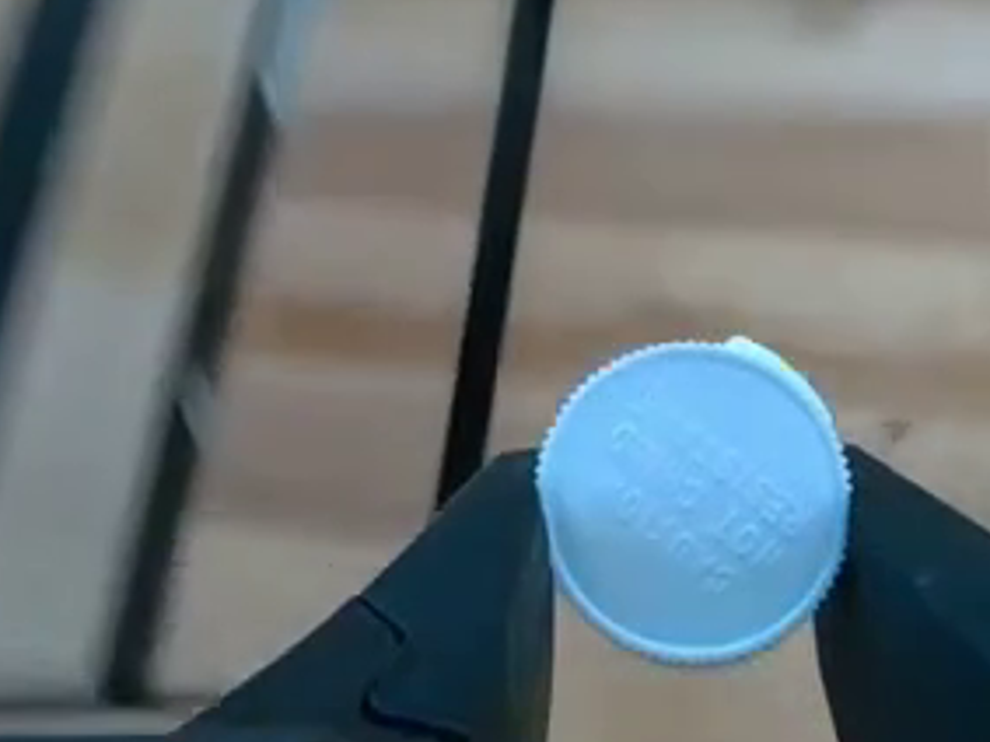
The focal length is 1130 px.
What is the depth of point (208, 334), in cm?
14.0
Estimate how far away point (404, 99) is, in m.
0.316
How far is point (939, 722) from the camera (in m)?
0.072
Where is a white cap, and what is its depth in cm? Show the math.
Pixel: (690, 477)
Edges: (665, 344), (729, 659)
Apparent size = sqrt((729 - 665)^2 + (659 - 344)^2) = 321 px
Physical size ≈ 2.6 cm
Distance = focal length * physical size / apparent size = 1130 * 2.6 / 321 = 9.2 cm
